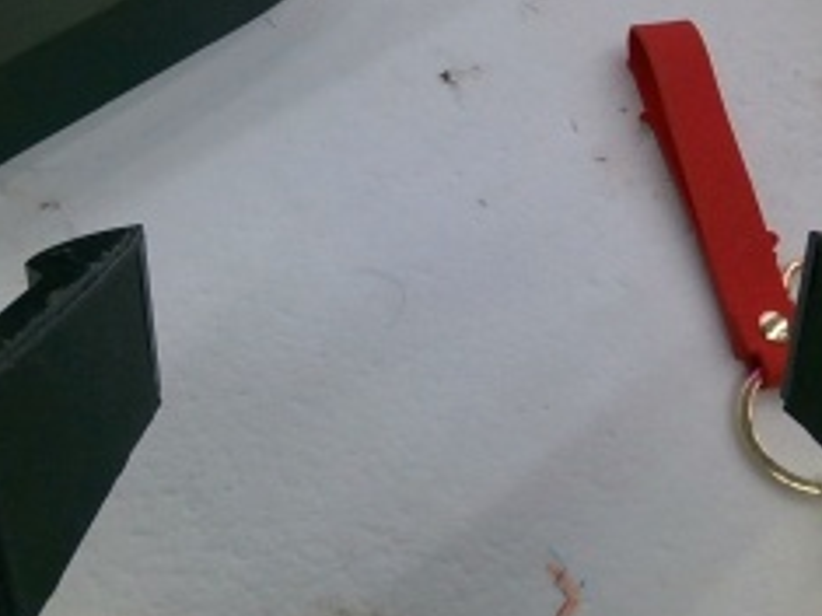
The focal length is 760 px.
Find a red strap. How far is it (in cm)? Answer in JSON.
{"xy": [687, 113], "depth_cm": 20.4}
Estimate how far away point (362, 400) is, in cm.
17.3
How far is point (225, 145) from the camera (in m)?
0.208
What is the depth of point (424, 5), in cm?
23.9
